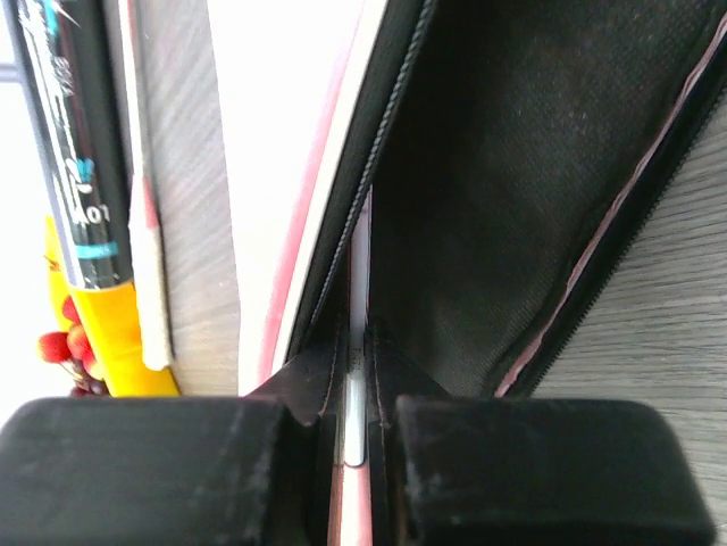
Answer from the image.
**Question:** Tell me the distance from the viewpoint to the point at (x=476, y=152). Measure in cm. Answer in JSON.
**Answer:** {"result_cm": 14.1}

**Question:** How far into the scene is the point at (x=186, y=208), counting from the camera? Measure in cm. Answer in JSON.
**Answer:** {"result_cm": 34.2}

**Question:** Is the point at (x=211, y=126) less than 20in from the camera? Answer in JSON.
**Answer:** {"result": true}

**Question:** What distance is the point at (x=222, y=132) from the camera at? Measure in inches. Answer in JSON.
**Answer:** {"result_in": 10.7}

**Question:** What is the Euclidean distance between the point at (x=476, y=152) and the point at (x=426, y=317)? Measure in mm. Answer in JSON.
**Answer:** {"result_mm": 65}

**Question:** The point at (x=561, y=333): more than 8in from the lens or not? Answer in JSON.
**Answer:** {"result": false}

